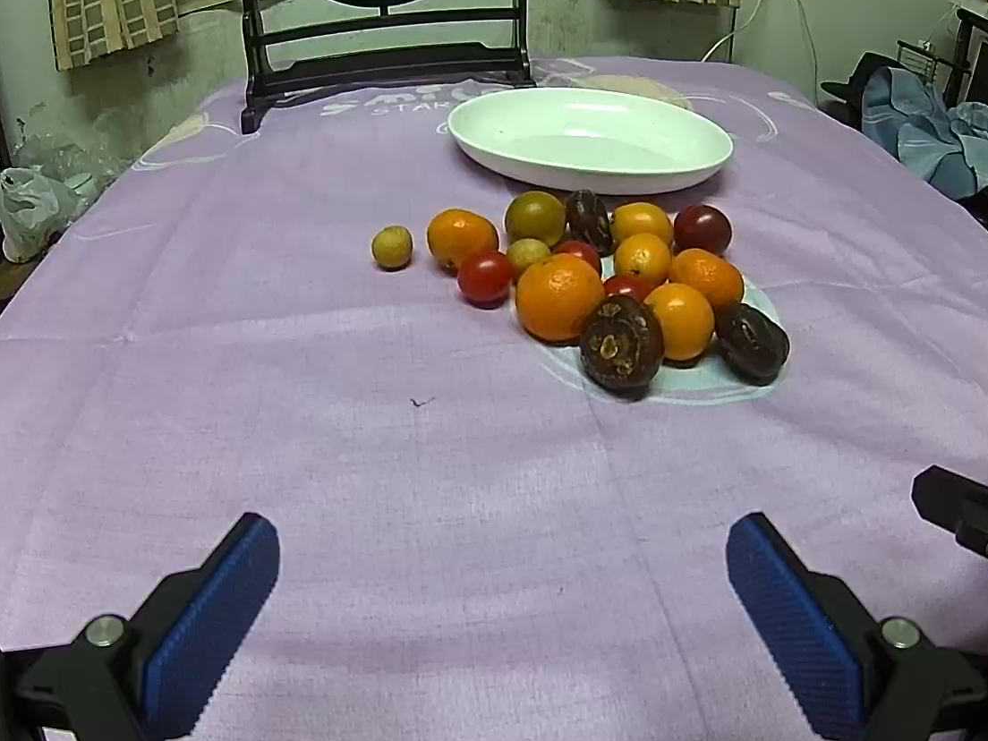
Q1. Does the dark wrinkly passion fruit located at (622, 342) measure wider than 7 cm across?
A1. No.

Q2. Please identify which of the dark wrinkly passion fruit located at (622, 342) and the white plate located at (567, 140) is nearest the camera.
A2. dark wrinkly passion fruit

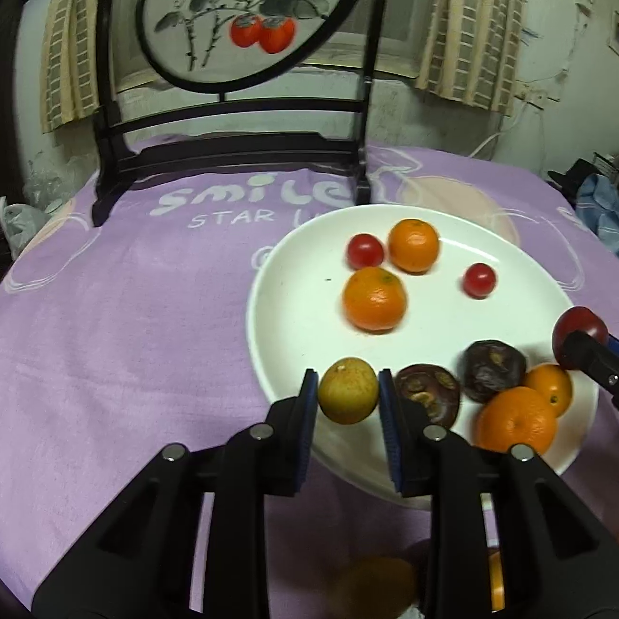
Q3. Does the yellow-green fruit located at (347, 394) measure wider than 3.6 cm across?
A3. No.

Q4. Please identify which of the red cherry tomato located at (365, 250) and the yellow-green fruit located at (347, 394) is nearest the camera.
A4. yellow-green fruit

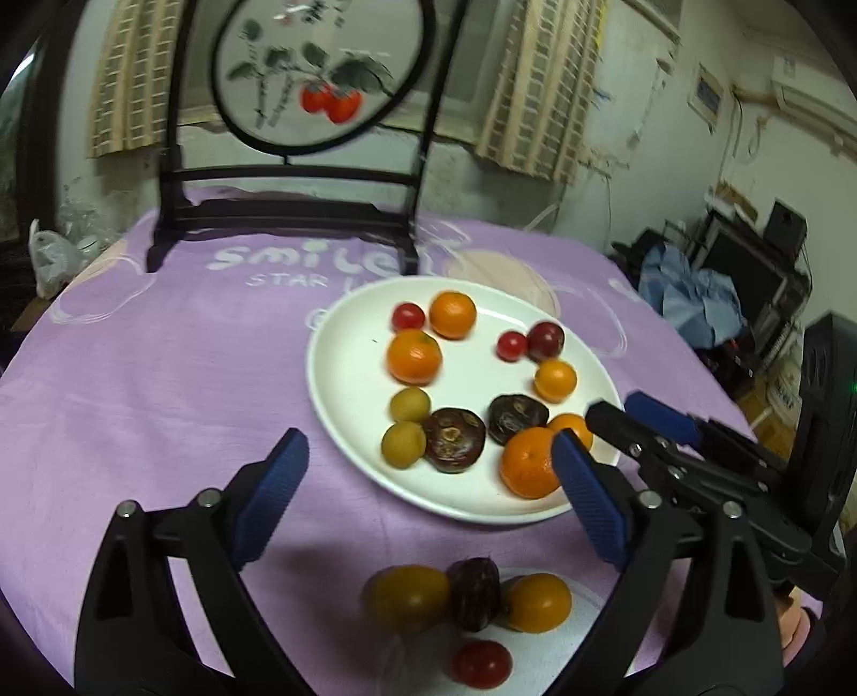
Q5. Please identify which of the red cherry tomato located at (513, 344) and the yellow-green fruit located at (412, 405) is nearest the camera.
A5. yellow-green fruit

